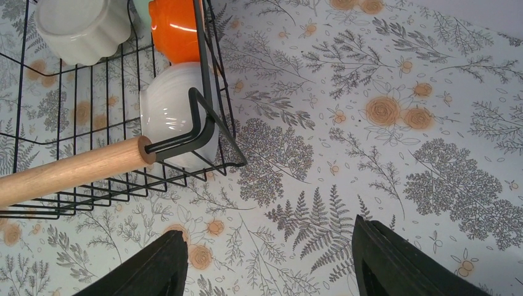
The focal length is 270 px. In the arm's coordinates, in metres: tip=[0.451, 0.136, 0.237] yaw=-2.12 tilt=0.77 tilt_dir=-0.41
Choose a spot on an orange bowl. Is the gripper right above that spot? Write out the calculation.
Orange bowl: pixel (173, 24)
Going straight down, the gripper lands at: (298, 240)
Offset right in the picture ≈ -0.121 m
Offset up in the picture ≈ 0.225 m
Picture right, in the arm's axes = (cos(yaw), sin(yaw)) = (cos(-2.12), sin(-2.12)) = (-0.522, -0.853)
Picture up, in the arm's axes = (-sin(yaw), cos(yaw)) = (0.853, -0.522)
Move = offset right * picture right + offset up * picture up = -0.121 * (-0.522, -0.853) + 0.225 * (0.853, -0.522) = (0.255, -0.014) m
Goal = tip + move = (0.451, 0.136) + (0.255, -0.014) = (0.706, 0.122) m
Distance to move = sqrt(0.255^2 + (-0.014)^2) = 0.255 m
Lined up (within 0.02 m)? 0.255 >= 0.02, so no
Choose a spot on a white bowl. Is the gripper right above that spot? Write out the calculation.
White bowl: pixel (82, 26)
Going straight down, the gripper lands at: (298, 240)
Offset right in the picture ≈ -0.293 m
Offset up in the picture ≈ 0.291 m
Picture right, in the arm's axes = (cos(yaw), sin(yaw)) = (cos(-2.12), sin(-2.12)) = (-0.522, -0.853)
Picture up, in the arm's axes = (-sin(yaw), cos(yaw)) = (0.853, -0.522)
Move = offset right * picture right + offset up * picture up = -0.293 * (-0.522, -0.853) + 0.291 * (0.853, -0.522) = (0.401, 0.098) m
Goal = tip + move = (0.451, 0.136) + (0.401, 0.098) = (0.852, 0.234) m
Distance to move = sqrt(0.401^2 + 0.098^2) = 0.413 m
Lined up (within 0.02 m)? 0.413 >= 0.02, so no
